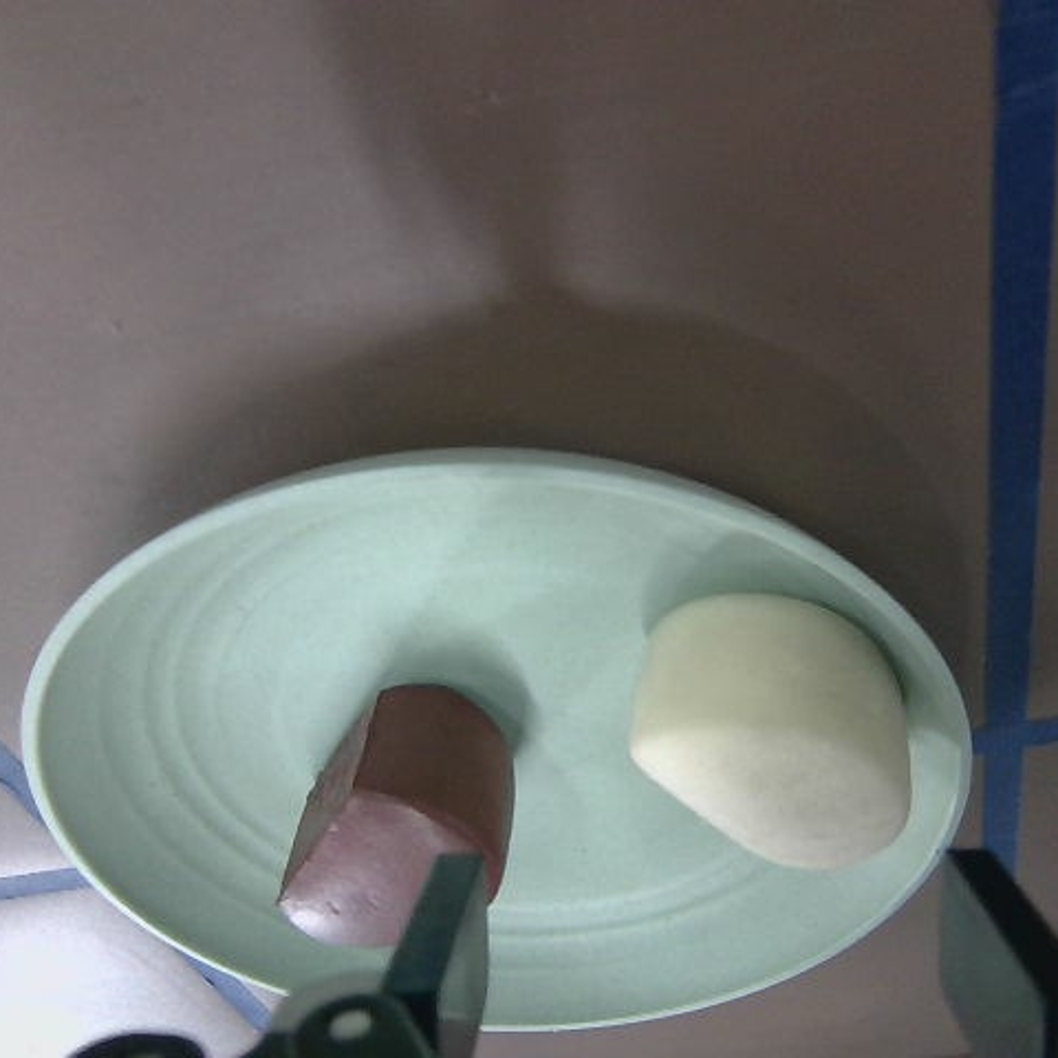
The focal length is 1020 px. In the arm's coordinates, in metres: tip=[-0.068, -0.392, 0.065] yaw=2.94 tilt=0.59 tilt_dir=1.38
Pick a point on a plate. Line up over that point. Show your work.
Plate: pixel (503, 574)
Where the gripper would land: (695, 722)
Gap right in the picture ≈ -0.037 m
Gap up in the picture ≈ 0.010 m
Picture right, in the arm's axes = (cos(yaw), sin(yaw)) = (cos(2.94), sin(2.94)) = (-0.980, 0.200)
Picture up, in the arm's axes = (-sin(yaw), cos(yaw)) = (-0.200, -0.980)
Move = gap right * picture right + gap up * picture up = -0.037 * (-0.980, 0.200) + 0.010 * (-0.200, -0.980) = (0.034, -0.017) m
Target = tip + move = (-0.068, -0.392) + (0.034, -0.017) = (-0.034, -0.409) m
Distance to move = sqrt(0.034^2 + (-0.017)^2) = 0.038 m
Lined up before moving (within 0.02 m)? 0.038 >= 0.02, so no
